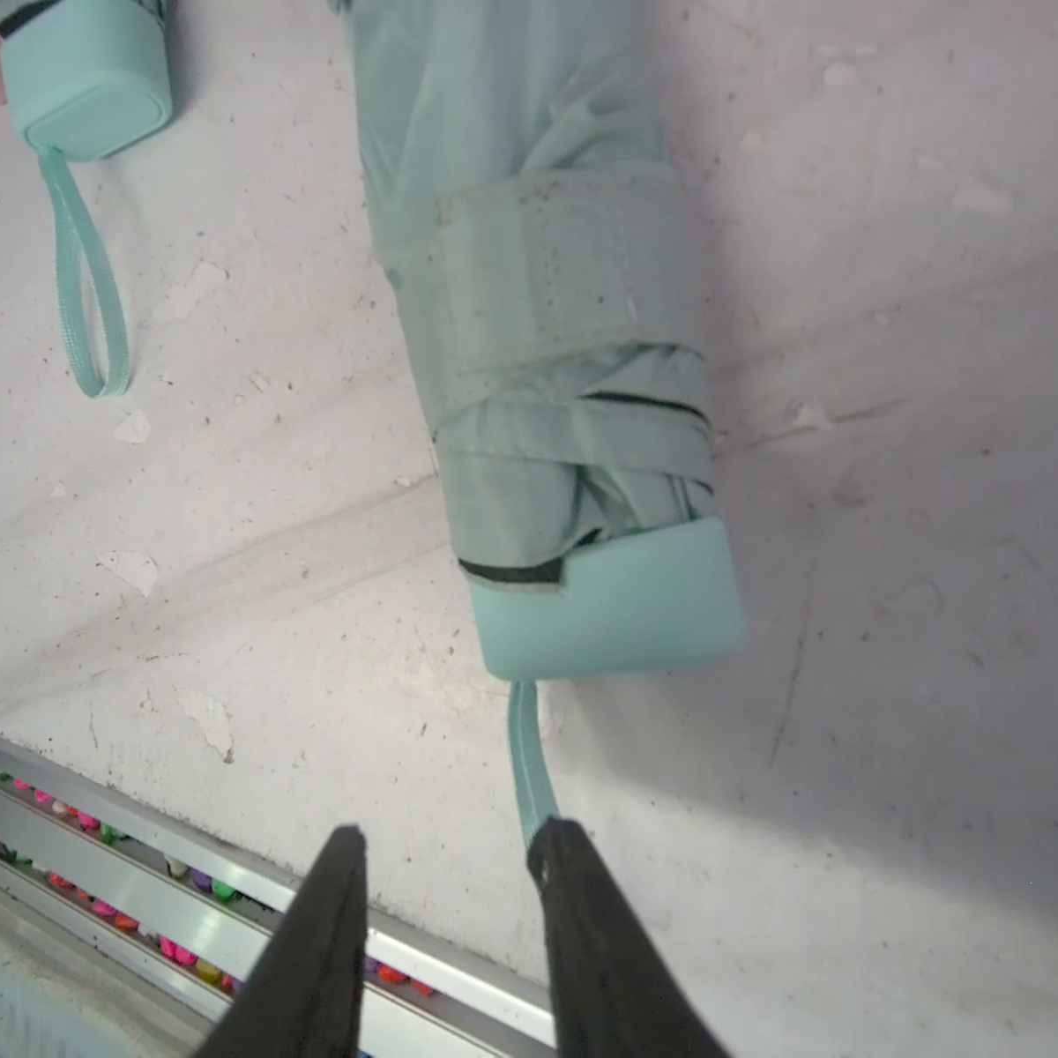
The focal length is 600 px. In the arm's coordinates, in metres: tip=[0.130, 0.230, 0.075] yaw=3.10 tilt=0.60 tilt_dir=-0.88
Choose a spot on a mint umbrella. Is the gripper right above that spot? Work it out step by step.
Mint umbrella: pixel (539, 349)
Where the gripper would land: (556, 728)
Gap right in the image ≈ 0.008 m (measured in the arm's xy plane; from this camera angle, the point appears left of the landing spot)
Gap up in the image ≈ 0.079 m
Image right, in the arm's axes = (cos(yaw), sin(yaw)) = (cos(3.10), sin(3.10)) = (-0.999, 0.042)
Image up, in the arm's axes = (-sin(yaw), cos(yaw)) = (-0.042, -0.999)
Move = gap right · image right + gap up · image up = 0.008 · (-0.999, 0.042) + 0.079 · (-0.042, -0.999) = (-0.011, -0.079) m
Goal = tip + move = (0.130, 0.230) + (-0.011, -0.079) = (0.119, 0.151) m
Distance to move = √((-0.011)² + (-0.079)²) = 0.080 m
Lined up (within 0.02 m)? 0.080 ≥ 0.02, so no
